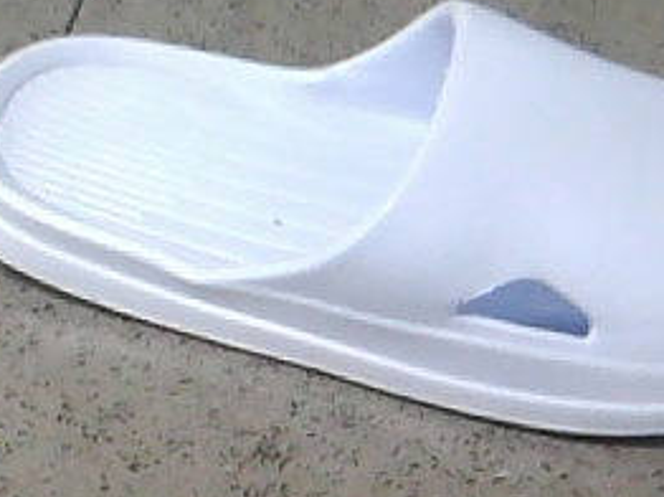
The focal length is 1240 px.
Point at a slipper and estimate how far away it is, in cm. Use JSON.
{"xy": [477, 219], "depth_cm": 28.3}
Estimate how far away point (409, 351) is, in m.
0.30
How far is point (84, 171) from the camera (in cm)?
32.4
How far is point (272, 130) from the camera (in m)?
0.34
